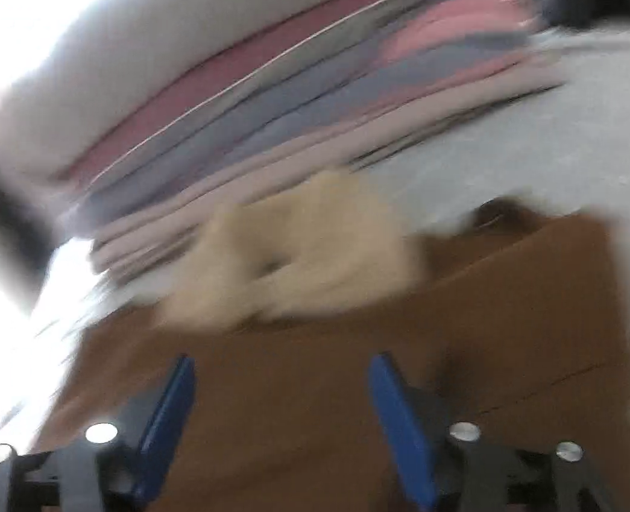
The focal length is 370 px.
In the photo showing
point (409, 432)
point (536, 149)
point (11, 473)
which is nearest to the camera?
point (11, 473)

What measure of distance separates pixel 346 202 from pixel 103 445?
26.0 centimetres

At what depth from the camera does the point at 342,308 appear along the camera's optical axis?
23.8 cm

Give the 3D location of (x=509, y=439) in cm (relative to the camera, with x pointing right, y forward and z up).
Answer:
(7.8, 11.9, -7.0)

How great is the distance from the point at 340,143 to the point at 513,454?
410 millimetres

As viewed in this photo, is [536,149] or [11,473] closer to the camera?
[11,473]

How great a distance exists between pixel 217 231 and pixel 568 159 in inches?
13.55

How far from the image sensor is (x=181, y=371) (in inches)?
3.95

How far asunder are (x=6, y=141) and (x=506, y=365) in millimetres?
785

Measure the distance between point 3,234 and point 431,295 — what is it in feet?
7.89

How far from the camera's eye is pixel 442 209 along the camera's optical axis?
310mm

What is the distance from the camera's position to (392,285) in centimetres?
22.6

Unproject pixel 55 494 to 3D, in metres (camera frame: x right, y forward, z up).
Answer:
(-0.056, 0.054, -0.052)

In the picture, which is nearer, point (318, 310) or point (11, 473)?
point (11, 473)

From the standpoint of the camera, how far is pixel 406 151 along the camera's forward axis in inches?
16.90

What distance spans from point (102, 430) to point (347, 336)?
0.513 ft

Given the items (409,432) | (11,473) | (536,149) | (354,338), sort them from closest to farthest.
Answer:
(11,473)
(409,432)
(354,338)
(536,149)

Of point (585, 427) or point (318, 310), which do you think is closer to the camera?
point (585, 427)

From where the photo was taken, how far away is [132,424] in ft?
0.25

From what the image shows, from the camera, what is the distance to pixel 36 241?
70.69 inches

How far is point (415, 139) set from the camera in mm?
428

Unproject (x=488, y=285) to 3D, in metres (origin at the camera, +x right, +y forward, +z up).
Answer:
(0.088, 0.174, -0.014)

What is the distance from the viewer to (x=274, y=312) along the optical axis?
27.6cm
